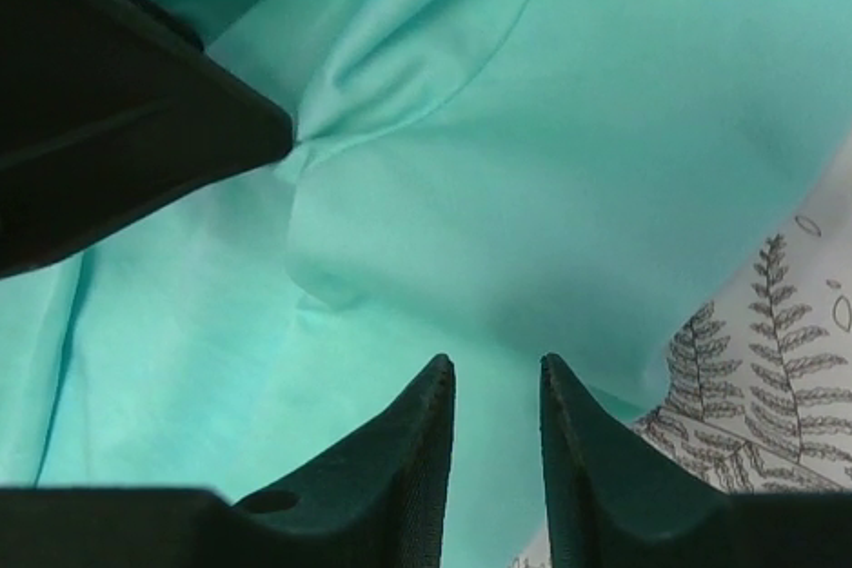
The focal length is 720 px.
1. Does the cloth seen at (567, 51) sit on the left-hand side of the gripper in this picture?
no
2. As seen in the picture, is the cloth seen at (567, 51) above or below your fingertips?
In the picture, the cloth seen at (567, 51) is above the fingertips.
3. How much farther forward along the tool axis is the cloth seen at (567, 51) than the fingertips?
Around 7.7 cm to go.
